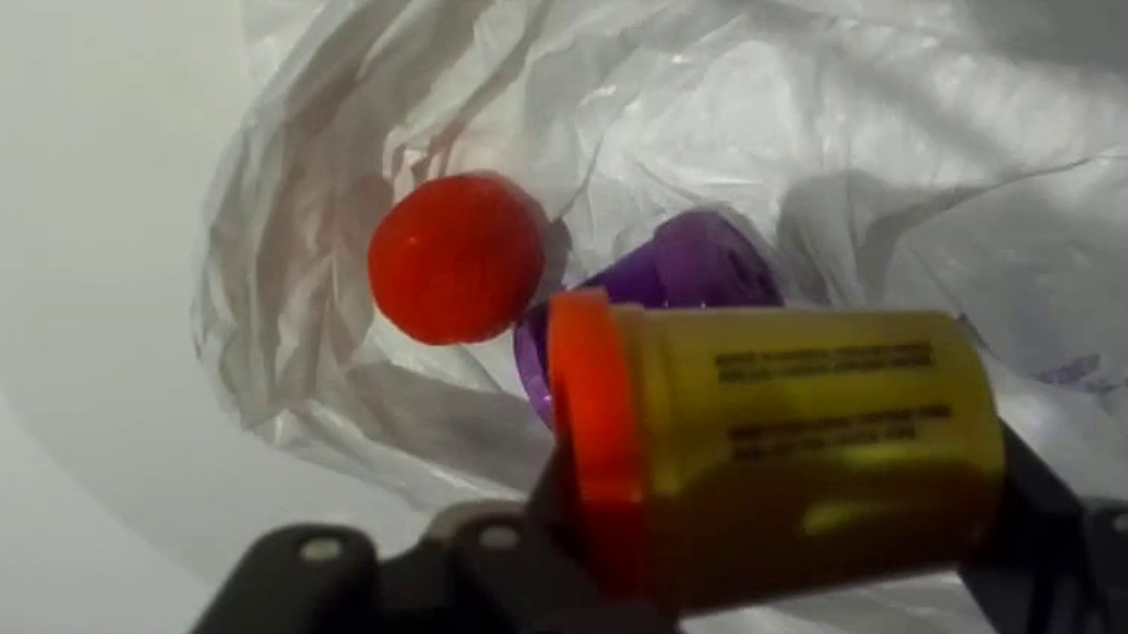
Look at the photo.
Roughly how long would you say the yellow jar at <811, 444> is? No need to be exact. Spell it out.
Six centimetres.
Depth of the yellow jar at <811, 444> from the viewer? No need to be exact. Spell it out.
Fourteen centimetres.
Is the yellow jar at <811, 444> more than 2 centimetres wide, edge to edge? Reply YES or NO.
YES.
